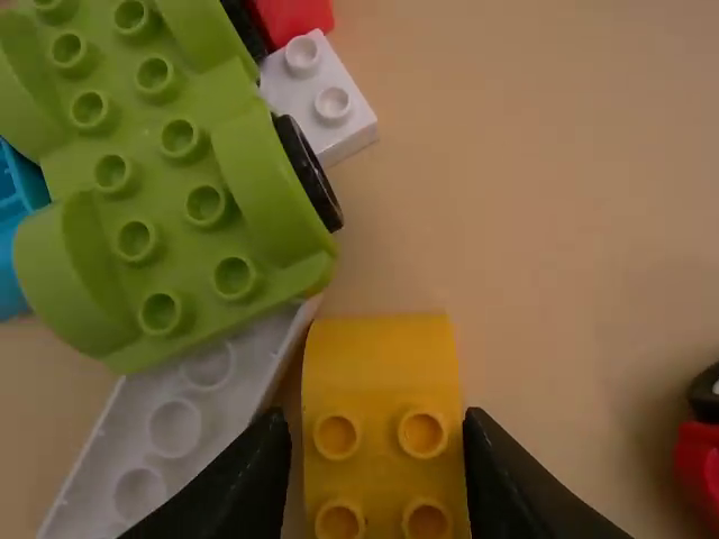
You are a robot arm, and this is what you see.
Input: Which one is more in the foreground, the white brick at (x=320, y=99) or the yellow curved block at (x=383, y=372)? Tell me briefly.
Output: I'd say the yellow curved block.
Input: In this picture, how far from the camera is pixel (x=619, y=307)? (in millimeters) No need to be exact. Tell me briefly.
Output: It's roughly 105 mm from the lens.
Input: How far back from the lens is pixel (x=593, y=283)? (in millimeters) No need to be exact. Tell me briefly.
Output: About 107 mm.
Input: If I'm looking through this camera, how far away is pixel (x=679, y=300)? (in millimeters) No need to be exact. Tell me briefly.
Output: About 104 mm.
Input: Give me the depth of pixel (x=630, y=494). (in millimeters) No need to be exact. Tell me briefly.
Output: Looks like 99 mm.
